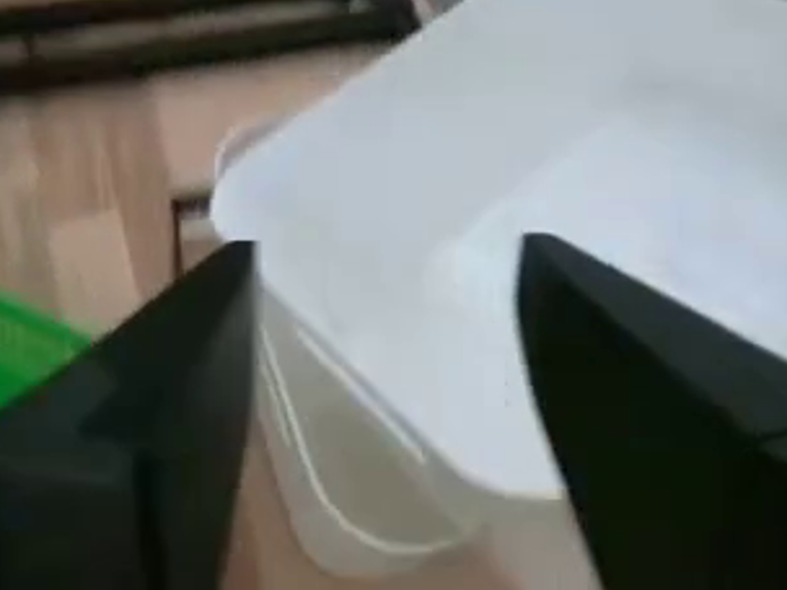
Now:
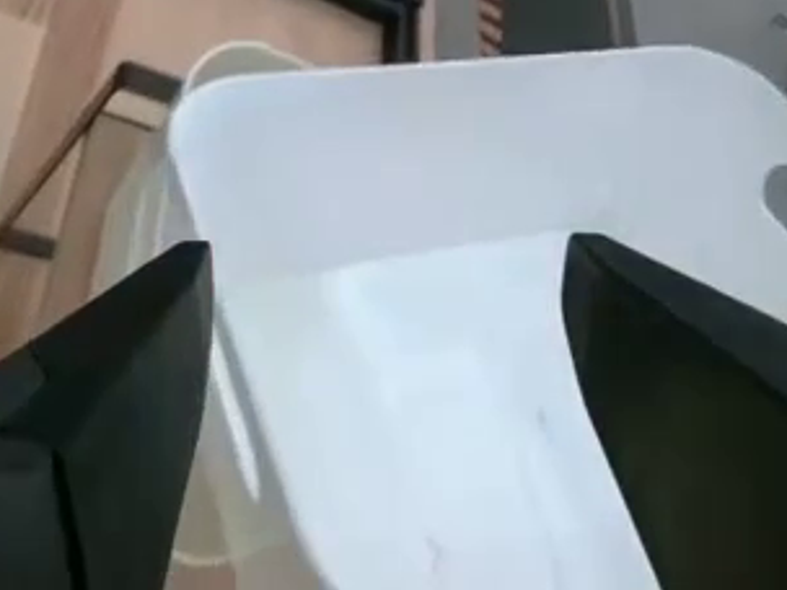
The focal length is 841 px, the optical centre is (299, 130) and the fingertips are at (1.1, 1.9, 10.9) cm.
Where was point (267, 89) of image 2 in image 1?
[283, 141]
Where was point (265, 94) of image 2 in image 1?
[283, 146]
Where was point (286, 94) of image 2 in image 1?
[306, 144]
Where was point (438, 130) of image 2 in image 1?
[452, 98]
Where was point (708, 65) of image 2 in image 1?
out of view
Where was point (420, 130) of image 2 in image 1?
[436, 107]
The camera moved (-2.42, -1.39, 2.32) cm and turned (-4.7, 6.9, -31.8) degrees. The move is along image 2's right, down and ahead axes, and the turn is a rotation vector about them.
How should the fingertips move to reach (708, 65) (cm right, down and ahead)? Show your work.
Match in image 1: out of view, so can't triangulate
Depth by eye ~ 26.1 cm
Right of the camera = (x - centre x) * depth / focal length = (708 - 299) * 26.1 / 841 = 12.7 cm
Down from the camera = (y - centre y) * depth / focal length = (65 - 130) * 26.1 / 841 = -2.0 cm
From the fingertips = (right, down, depth) - fingertips = (12.7, -2.0, 26.1) - (1.1, 1.9, 10.9) = (11.6, -3.9, 15.2) cm
Is that point where the fingertips would close? no
